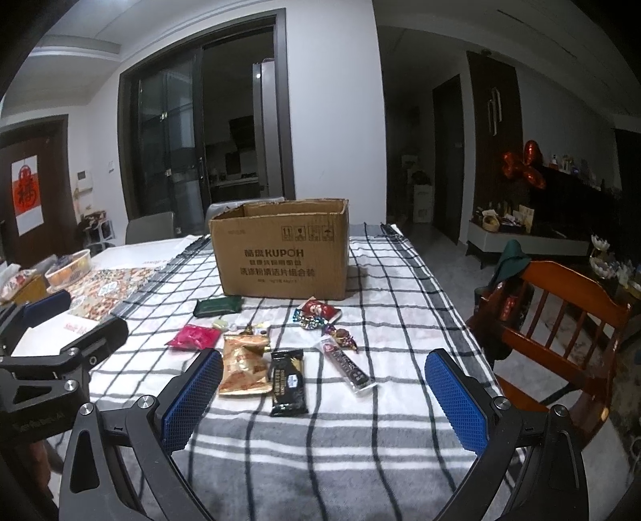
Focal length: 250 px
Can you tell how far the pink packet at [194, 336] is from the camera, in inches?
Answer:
12.4 inches
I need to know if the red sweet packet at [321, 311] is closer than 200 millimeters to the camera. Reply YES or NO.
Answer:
NO
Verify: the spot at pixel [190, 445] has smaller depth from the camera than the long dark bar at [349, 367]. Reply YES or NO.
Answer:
YES
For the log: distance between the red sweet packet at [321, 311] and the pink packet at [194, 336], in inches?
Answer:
7.7 inches
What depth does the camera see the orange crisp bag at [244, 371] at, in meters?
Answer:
0.256 meters
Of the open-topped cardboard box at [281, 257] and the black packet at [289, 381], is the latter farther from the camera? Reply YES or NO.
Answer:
NO
